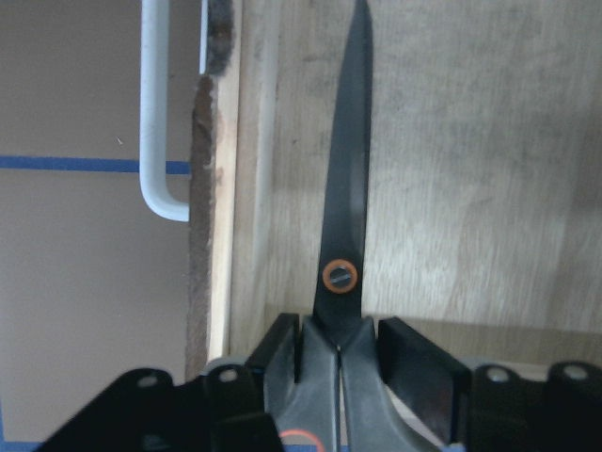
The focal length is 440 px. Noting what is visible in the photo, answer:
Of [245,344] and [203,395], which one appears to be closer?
[203,395]

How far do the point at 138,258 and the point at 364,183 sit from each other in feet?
0.85

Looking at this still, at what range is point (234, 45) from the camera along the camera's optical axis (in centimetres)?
17.1

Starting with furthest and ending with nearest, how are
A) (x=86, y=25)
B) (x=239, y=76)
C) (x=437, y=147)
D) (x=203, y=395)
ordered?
(x=86, y=25) > (x=437, y=147) > (x=239, y=76) > (x=203, y=395)

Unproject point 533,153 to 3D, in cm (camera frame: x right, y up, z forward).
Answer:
(11.9, 3.7, 22.6)

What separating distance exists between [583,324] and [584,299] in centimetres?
1.4

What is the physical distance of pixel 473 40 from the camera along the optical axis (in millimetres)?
221

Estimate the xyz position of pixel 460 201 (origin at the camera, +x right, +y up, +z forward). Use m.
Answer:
(0.081, 0.012, 0.228)

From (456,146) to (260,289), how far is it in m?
0.12

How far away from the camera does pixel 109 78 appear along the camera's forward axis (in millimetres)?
333

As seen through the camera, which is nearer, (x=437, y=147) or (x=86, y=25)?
(x=437, y=147)

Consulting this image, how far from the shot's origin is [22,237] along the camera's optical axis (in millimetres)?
341

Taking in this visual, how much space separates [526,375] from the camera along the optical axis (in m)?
0.23

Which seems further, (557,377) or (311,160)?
(311,160)

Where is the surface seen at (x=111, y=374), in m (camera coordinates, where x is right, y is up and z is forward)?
(-0.156, -0.120, 0.351)

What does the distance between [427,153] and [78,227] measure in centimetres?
27.0

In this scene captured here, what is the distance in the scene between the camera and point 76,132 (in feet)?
1.10

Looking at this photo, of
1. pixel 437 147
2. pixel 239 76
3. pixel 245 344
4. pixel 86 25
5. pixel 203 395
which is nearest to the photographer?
pixel 203 395

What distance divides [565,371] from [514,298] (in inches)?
5.52

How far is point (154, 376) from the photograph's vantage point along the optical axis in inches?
4.04

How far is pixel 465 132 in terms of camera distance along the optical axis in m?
0.23

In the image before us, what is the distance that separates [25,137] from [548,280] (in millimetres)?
374

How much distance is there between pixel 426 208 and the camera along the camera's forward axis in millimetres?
229
